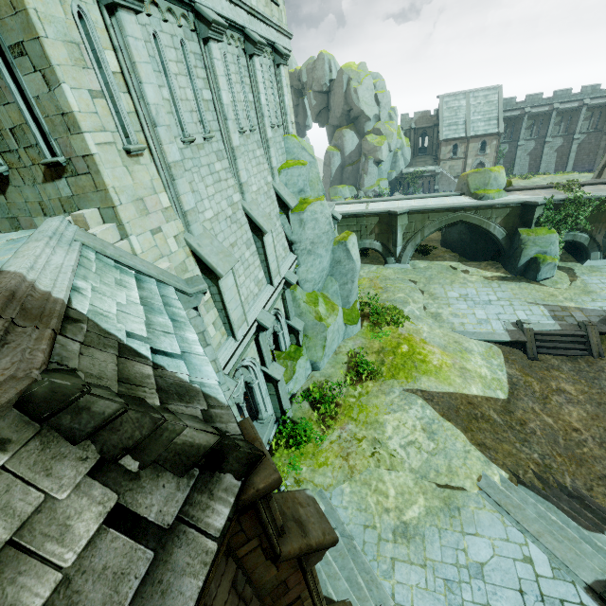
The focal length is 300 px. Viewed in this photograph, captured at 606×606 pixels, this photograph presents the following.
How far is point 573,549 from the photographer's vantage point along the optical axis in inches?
353

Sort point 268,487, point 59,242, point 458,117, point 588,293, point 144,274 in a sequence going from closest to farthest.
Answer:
point 268,487, point 59,242, point 144,274, point 588,293, point 458,117

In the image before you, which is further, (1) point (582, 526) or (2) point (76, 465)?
(1) point (582, 526)

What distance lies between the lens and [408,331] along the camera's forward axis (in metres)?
17.1

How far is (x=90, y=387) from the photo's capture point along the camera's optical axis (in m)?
2.14

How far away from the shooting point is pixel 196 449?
2.44 meters

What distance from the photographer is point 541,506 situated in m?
10.3

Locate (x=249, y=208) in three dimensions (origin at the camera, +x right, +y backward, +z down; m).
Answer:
(-1.87, -10.60, -3.30)

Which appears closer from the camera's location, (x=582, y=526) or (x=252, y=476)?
(x=252, y=476)

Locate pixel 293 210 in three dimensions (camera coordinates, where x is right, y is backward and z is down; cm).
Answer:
(-45, -1383, -421)

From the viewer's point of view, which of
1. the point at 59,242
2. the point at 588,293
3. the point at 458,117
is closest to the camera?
the point at 59,242

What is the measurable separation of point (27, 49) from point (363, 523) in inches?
565

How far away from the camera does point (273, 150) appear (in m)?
12.9

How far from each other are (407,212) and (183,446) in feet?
81.7

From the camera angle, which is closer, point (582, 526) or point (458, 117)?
point (582, 526)

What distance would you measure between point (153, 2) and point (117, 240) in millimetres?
5470

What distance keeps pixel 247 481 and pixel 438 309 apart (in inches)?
795

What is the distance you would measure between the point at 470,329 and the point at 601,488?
8.82 meters

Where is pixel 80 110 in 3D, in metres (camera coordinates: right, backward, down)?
(-3.88, -5.27, -3.35)

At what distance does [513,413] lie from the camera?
1388cm

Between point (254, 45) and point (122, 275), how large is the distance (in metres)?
10.3

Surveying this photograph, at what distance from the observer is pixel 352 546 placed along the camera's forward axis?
385 inches

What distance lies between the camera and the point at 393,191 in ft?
172
